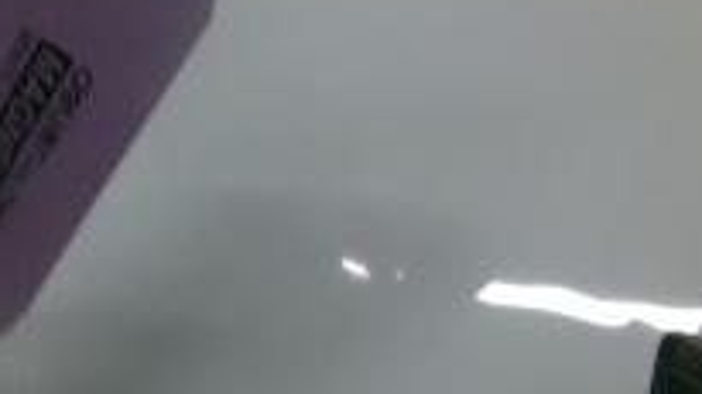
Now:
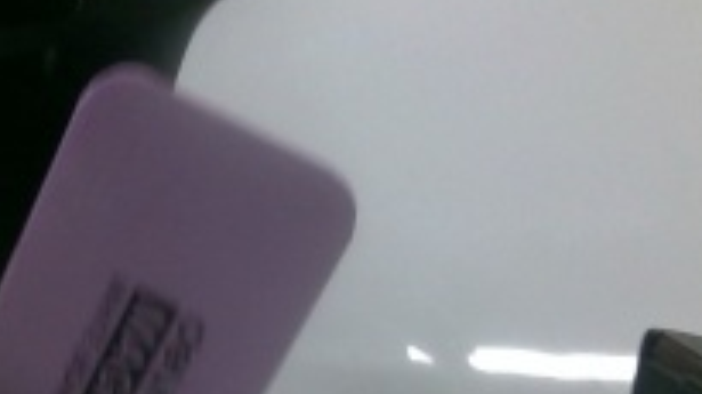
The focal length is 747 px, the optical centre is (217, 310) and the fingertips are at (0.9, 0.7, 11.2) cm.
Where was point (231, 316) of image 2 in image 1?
[113, 71]
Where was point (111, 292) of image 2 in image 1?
[21, 39]
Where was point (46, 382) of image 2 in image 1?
out of view
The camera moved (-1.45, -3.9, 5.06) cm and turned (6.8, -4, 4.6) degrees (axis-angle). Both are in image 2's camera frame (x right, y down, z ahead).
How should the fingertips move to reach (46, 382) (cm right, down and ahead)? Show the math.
Same point in image 1: out of view, so can't triangulate
Depth by eye ≈ 13.0 cm
Right of the camera = (x - centre x) · depth / focal length = (46 - 217) · 13.0 / 747 = -3.0 cm
Down from the camera = (y - centre y) · depth / focal length = (382 - 310) · 13.0 / 747 = 1.3 cm
From the fingertips = (right, down, depth) - fingertips = (-3.0, 1.3, 13.0) - (0.9, 0.7, 11.2) = (-3.9, 0.6, 1.8) cm
Would closing now pinch that exact spot? no
